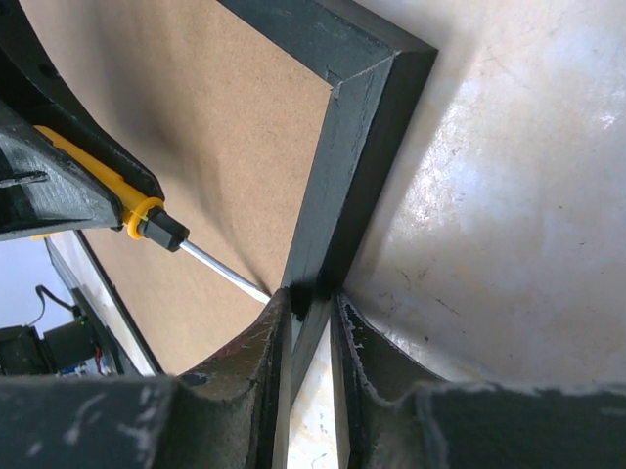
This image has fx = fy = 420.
The off-center distance of the yellow handle at (137, 202) from the gripper centerline is 7.3 cm to the left.
The axial distance from the jaws to the thin metal shaft at (238, 282) is 2.6 cm.
The forward offset of the yellow handle at (137, 202) from the gripper's fingertips along the tool axis is 4.2 cm.
The left-right offset of the thin metal shaft at (238, 282) with respect to the end effector is 3.5 cm to the left.
